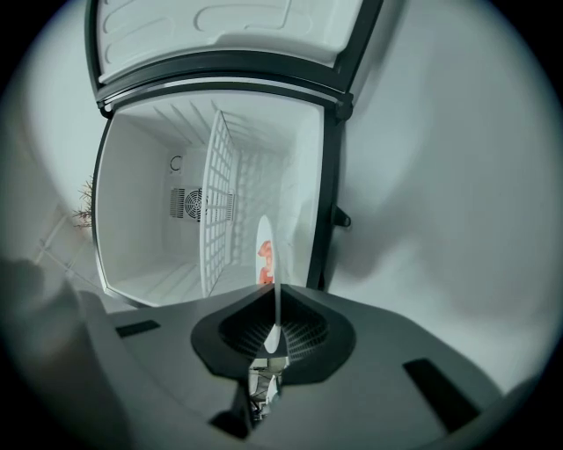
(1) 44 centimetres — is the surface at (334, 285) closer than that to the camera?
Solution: Yes
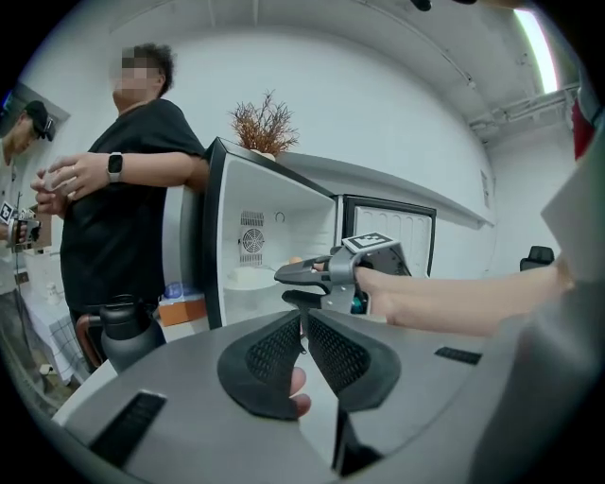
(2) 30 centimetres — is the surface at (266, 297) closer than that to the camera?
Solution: No
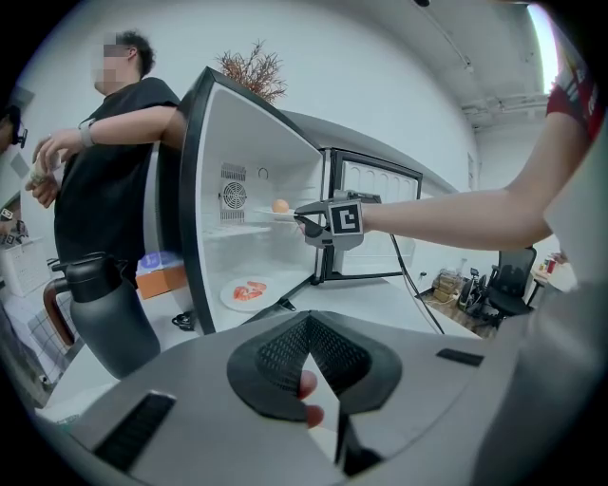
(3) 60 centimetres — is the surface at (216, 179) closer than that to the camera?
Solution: Yes
